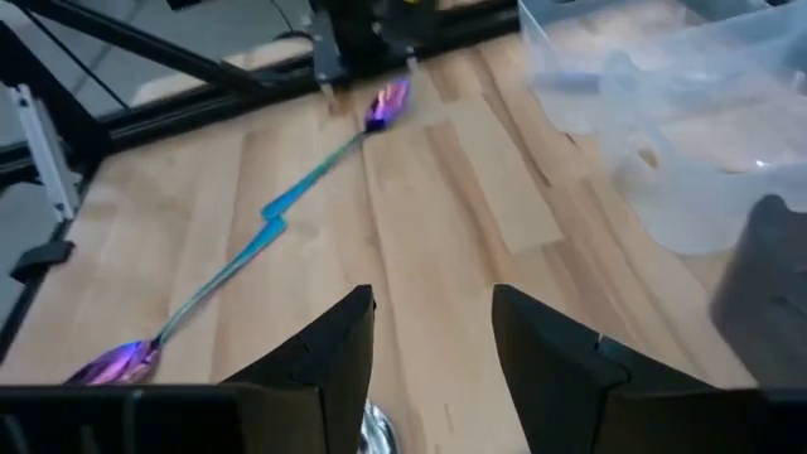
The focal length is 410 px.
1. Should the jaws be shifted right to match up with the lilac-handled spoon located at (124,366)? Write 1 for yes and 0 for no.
0
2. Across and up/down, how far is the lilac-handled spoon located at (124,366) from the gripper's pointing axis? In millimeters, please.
Aligning the claw with the lilac-handled spoon located at (124,366) in the gripper's own frame takes 207mm to the left and 137mm down.
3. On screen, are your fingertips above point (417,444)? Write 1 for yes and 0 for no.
1.
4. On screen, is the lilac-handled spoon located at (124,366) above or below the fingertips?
The lilac-handled spoon located at (124,366) appears below the fingertips in the image.
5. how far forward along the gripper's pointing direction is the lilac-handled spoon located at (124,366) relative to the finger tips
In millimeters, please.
Measured along the approach axis, the fingertips are short of the lilac-handled spoon located at (124,366) by 140mm.
